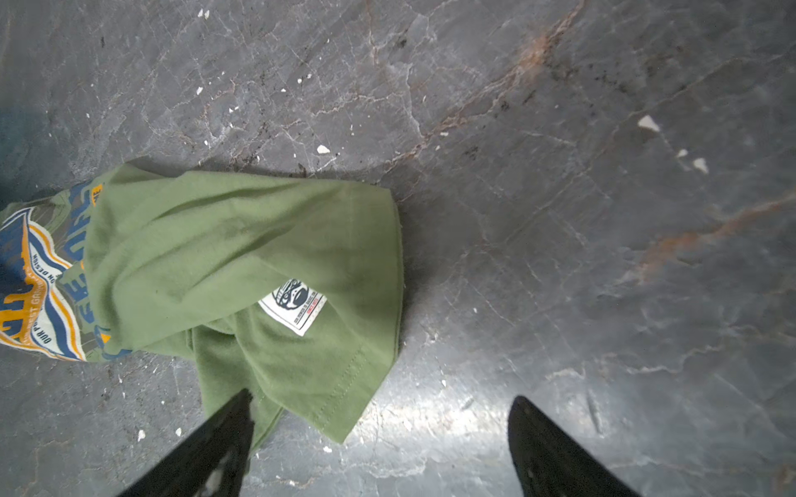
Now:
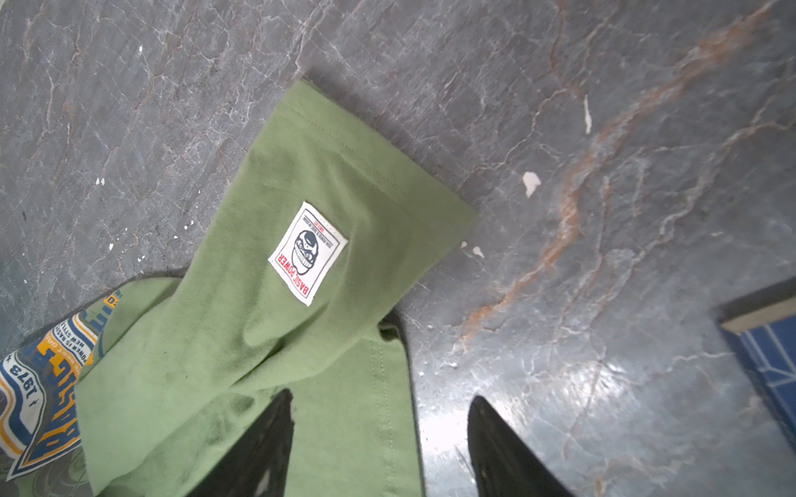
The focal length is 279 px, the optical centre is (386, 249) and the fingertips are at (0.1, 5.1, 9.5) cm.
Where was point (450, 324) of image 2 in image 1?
[629, 247]
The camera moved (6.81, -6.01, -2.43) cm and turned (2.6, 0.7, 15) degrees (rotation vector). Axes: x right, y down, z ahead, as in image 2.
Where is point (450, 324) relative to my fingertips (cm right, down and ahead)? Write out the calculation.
Match in image 1: (629, 247)
Lens distortion: small
Corrected for the turn = (629, 247) rotated by (-2.6, -0.7, -15) degrees = (615, 198)
Parallax in x = 615 − 450 = 165 px
Pixels from centre = 615 − 386 = 229 px
Depth = (focal length × move right − pixels from centre × move ahead) ÷ parallax = (279 × 6.81 − 229 × (-2.43)) ÷ 165 = (1899.99 − (-556.47)) ÷ 165 = 2456.46 ÷ 165 = 14.9 cm
Right of the camera ≈ 3.4 cm
Down from the camera ≈ 3.8 cm
Offset = (right, down, depth) − fingertips = (3.4, 3.8, 14.9) − (0.1, 5.1, 9.5) = (3.3, -1.3, 5.4) cm
Would closing now pinch that exact spot? no
